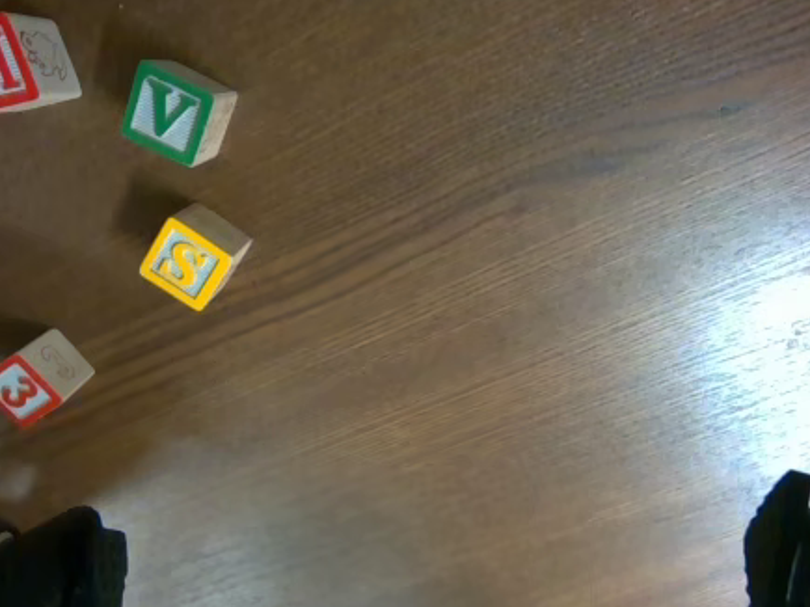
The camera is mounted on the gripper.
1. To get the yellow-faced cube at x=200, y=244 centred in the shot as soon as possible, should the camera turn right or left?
left
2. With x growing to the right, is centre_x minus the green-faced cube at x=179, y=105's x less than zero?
no
